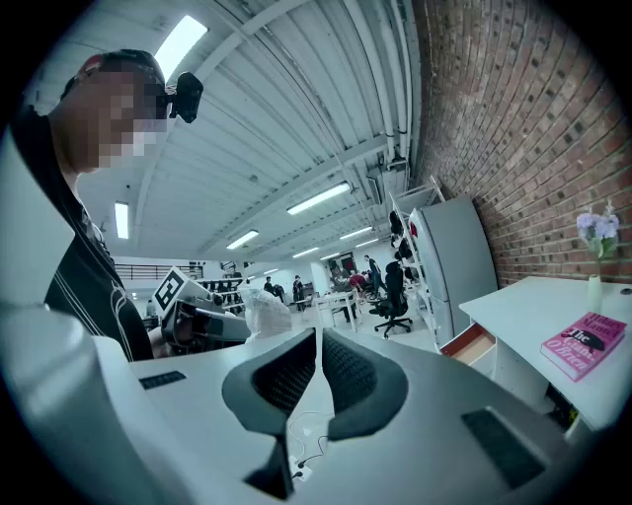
**Estimate the distance from the camera to point (403, 301). (in cm) Leave out the unit.**
226

**Camera distance of point (232, 153) in cm? Leave out the unit.**
164

**Please estimate how far point (232, 153) lies from point (377, 154). (in cm) Leave out the unit.**
235

**Work out how far point (414, 244) is from the camera's viewpoint. (in cm) Leave out the unit.**
169

